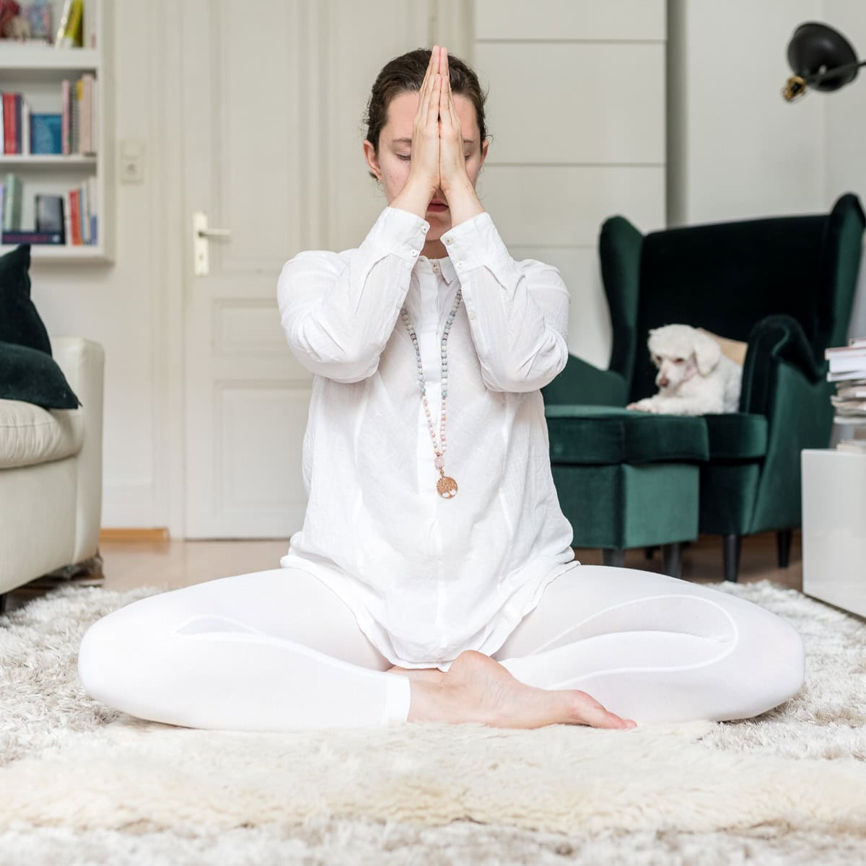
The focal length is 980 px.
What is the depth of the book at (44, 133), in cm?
386.7
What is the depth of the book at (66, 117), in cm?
381.6
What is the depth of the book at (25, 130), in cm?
384.2
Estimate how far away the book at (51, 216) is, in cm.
385.0
